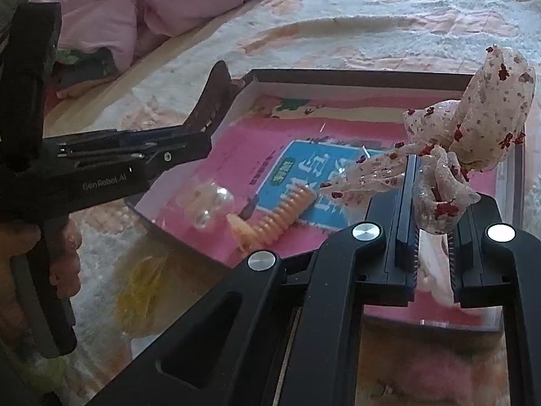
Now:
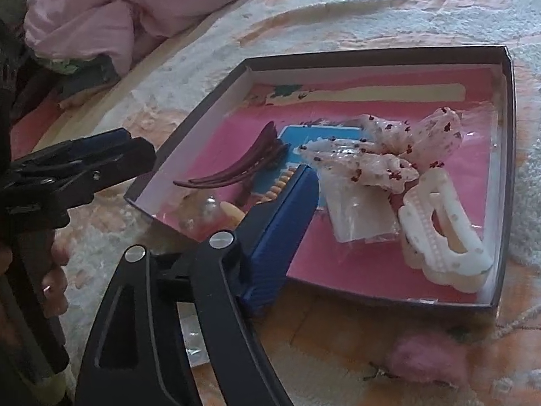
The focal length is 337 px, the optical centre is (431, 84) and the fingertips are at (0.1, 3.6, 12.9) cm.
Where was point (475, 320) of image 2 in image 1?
[482, 342]
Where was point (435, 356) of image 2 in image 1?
[444, 376]
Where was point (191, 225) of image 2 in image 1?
[195, 235]
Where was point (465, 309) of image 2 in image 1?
[473, 332]
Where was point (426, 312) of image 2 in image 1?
[435, 334]
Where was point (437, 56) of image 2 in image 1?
[445, 82]
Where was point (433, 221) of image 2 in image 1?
[445, 247]
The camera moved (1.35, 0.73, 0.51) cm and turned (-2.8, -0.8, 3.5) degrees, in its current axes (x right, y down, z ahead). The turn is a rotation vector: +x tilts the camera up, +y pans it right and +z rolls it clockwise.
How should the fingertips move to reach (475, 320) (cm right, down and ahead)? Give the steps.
Match in image 1: (482, 342)
Lens distortion: too large to triangulate
Depth ≈ 12.7 cm
Right of the camera ≈ 2.1 cm
Down from the camera ≈ 10.9 cm
Offset = (right, down, depth) - fingertips = (2.1, 10.9, 12.7) - (0.1, 3.6, 12.9) = (2.0, 7.3, -0.2) cm
If I closed now, would that point be between the fingertips? no
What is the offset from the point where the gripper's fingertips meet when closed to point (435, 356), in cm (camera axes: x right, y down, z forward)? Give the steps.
Match in image 1: (444, 376)
Lens distortion: too large to triangulate
Depth ≈ 10.8 cm
Right of the camera ≈ 0.2 cm
Down from the camera ≈ 11.6 cm
Offset = (right, down, depth) - fingertips = (0.2, 11.6, 10.8) - (0.1, 3.6, 12.9) = (0.1, 8.0, -2.1) cm
If I closed now, would that point be between the fingertips? no
